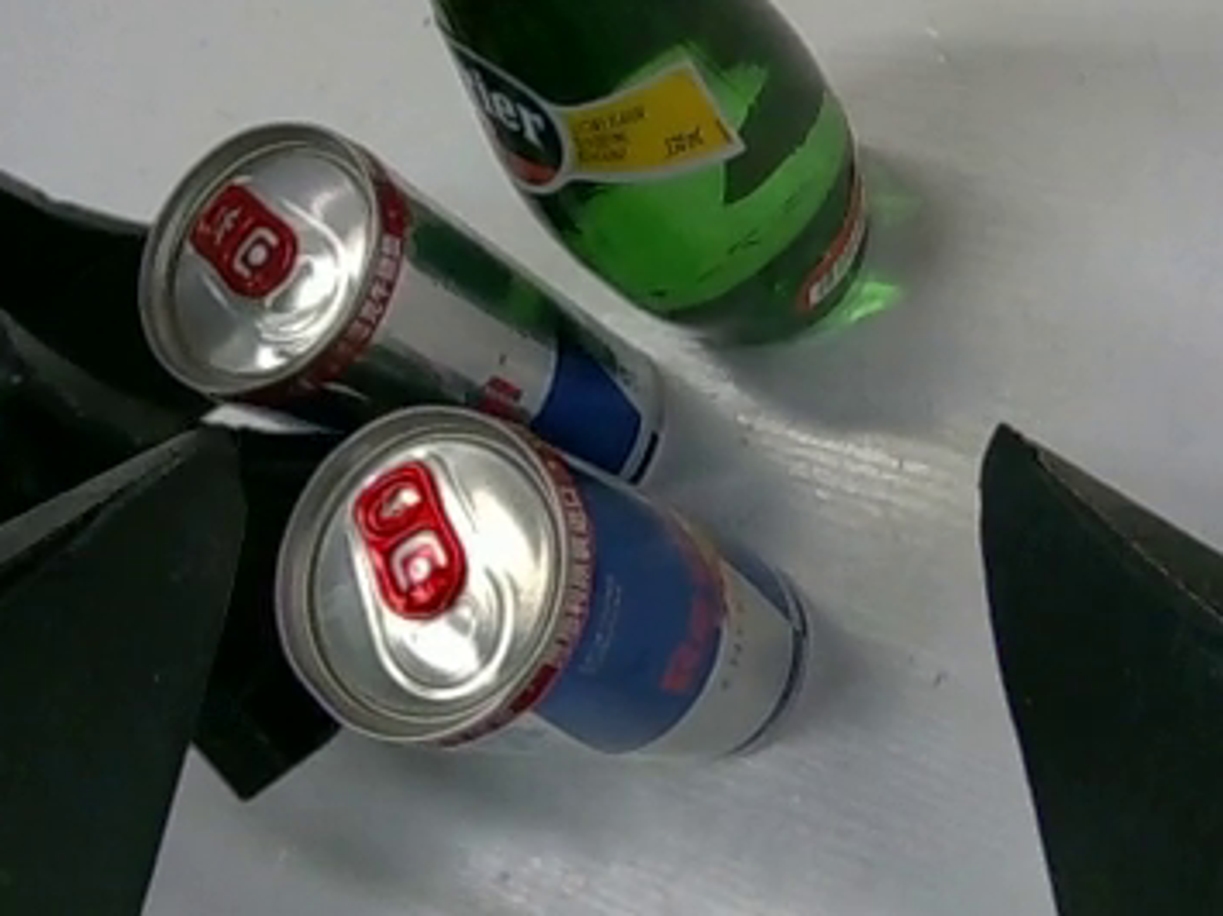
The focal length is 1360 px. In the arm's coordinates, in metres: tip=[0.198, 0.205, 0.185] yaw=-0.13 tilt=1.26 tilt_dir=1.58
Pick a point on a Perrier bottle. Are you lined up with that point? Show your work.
Perrier bottle: at (659, 111)
Where the gripper would land if lowered vertically: (954, 638)
Error right in the image ~ -0.021 m
Error up in the image ~ 0.080 m
Image right, in the arm's axes = (cos(yaw), sin(yaw)) = (cos(-0.13), sin(-0.13)) = (0.992, -0.130)
Image up, in the arm's axes = (-sin(yaw), cos(yaw)) = (0.130, 0.992)
Move = error right * image right + error up * image up = -0.021 * (0.992, -0.130) + 0.080 * (0.130, 0.992) = (-0.010, 0.082) m
Target = tip + move = (0.198, 0.205) + (-0.010, 0.082) = (0.188, 0.287) m
Length of the move = sqrt((-0.010)**2 + 0.082**2) = 0.083 m
Lined up (within 0.02 m)? 0.083 >= 0.02, so no
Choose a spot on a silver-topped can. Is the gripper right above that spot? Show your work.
Silver-topped can: at (315, 290)
Where the gripper would land if lowered vertically: (954, 638)
Error right in the image ~ -0.077 m
Error up in the image ~ 0.047 m
Image right, in the arm's axes = (cos(yaw), sin(yaw)) = (cos(-0.13), sin(-0.13)) = (0.992, -0.130)
Image up, in the arm's axes = (-sin(yaw), cos(yaw)) = (0.130, 0.992)
Move = error right * image right + error up * image up = -0.077 * (0.992, -0.130) + 0.047 * (0.130, 0.992) = (-0.070, 0.057) m
Target = tip + move = (0.198, 0.205) + (-0.070, 0.057) = (0.128, 0.262) m
Length of the move = sqrt((-0.070)**2 + 0.057**2) = 0.090 m
Lined up (within 0.02 m)? 0.090 >= 0.02, so no
